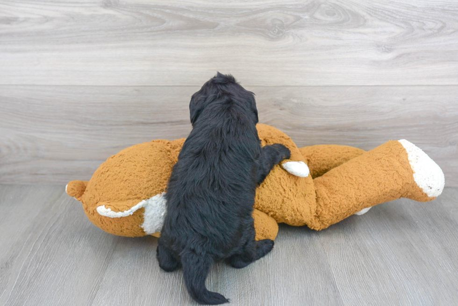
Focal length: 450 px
Q1. How long would the brown plush toy be if I held it up to a ruler?
A1. 64.0 cm

Q2. How far off is the brown plush toy from whoever took this picture?
A2. 77.2 cm

